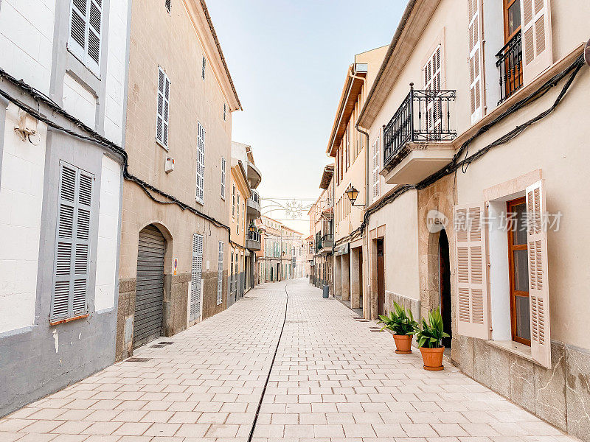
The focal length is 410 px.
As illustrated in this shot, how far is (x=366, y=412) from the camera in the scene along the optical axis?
4805mm

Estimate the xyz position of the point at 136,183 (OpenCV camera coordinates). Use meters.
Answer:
(-3.02, -0.71, 7.85)

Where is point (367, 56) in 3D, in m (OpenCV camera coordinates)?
(2.81, -6.38, 15.91)

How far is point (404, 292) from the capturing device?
10.2 m

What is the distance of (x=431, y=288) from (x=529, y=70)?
15.3ft

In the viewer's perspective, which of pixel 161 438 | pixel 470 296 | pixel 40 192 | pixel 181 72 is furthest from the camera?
pixel 181 72

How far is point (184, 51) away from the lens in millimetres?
11312

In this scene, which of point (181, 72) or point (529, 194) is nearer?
point (529, 194)

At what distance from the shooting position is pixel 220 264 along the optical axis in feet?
55.6

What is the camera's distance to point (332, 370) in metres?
6.89

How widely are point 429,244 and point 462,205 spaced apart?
2327mm

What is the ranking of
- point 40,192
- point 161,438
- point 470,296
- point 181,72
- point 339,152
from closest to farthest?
point 161,438
point 40,192
point 470,296
point 181,72
point 339,152

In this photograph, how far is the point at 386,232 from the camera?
12.2 metres

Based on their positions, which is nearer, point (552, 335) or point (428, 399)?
point (552, 335)

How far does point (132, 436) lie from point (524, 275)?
5.04m

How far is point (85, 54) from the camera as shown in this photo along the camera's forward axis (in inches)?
239

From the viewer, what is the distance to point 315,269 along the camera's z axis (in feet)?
163

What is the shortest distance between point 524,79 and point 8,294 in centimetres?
636

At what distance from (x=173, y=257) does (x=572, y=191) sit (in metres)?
8.56

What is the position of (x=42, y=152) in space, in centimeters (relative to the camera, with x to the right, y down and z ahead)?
(-313, -84, 509)

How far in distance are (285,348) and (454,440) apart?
5341mm

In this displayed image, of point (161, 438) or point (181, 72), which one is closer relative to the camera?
point (161, 438)

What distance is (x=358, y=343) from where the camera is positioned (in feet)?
31.4
